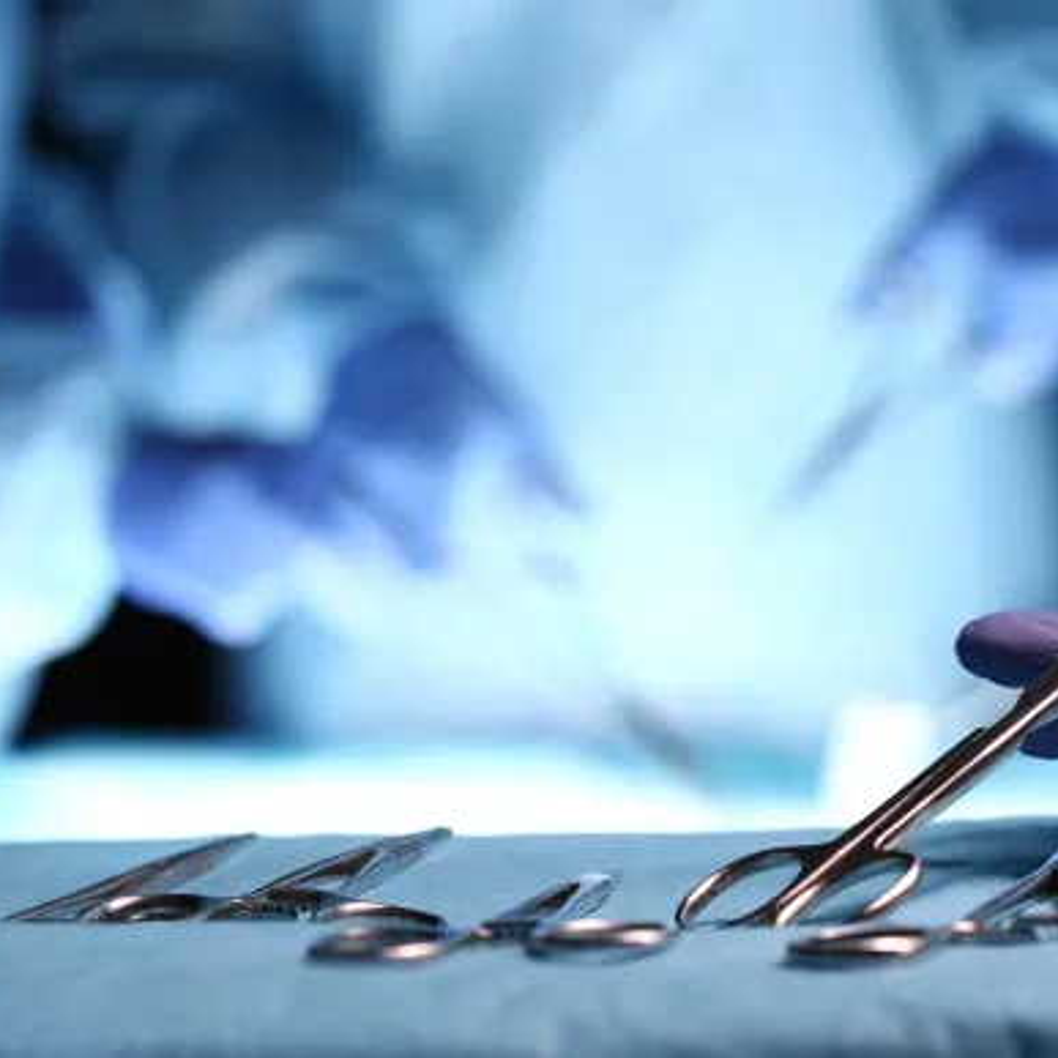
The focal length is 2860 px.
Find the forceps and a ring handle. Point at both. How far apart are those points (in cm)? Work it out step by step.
Forceps: at (909, 807), depth ≈ 65.2 cm
Ring handle: at (742, 876), depth ≈ 65.2 cm
Difference across the image ≈ 4.1 cm
Depth difference = 65.2 - 65.2 = 0.0 cm
Total distance = √(difference across the image² + depth difference²) = √(4.1² + 0.0²) = 4.1 cm
